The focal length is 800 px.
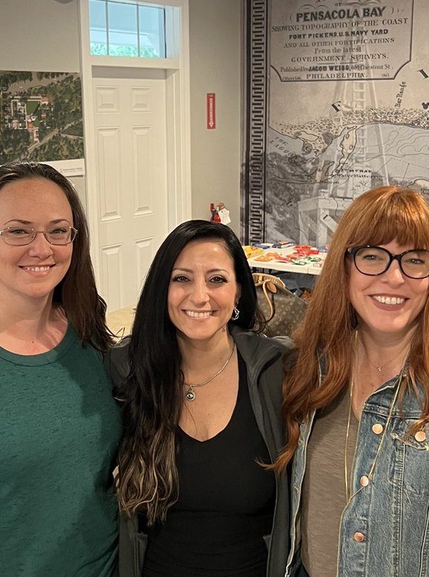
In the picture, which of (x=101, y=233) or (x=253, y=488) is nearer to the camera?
(x=253, y=488)

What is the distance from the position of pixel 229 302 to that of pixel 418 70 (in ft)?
15.8

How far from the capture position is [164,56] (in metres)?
5.90

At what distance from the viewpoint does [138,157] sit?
5.80m

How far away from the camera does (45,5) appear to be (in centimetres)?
472

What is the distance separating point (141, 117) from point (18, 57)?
4.41ft

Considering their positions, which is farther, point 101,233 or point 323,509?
point 101,233

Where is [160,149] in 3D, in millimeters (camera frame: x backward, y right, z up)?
(-6050, -411, 1065)

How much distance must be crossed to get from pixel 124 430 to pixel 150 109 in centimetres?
459

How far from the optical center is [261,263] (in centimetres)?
580

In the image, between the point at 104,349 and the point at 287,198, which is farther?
the point at 287,198

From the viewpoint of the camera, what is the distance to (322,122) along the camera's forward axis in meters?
6.35

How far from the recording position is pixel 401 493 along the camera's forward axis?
53.2 inches

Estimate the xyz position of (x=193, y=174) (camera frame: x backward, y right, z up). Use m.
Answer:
(-6.23, -0.17, 0.90)

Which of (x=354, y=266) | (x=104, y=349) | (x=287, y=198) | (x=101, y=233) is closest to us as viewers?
(x=354, y=266)

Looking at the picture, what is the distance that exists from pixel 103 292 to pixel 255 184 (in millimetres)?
1843

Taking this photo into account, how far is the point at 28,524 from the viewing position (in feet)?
4.65

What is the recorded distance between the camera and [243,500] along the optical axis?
1527mm

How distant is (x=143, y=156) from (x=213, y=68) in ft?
3.31

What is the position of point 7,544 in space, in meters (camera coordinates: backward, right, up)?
(-1.41, -0.36, -0.45)

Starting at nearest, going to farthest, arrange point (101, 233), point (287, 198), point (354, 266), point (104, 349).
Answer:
point (354, 266) < point (104, 349) < point (101, 233) < point (287, 198)

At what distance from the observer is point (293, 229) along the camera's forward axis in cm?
663

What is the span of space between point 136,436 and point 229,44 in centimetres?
536
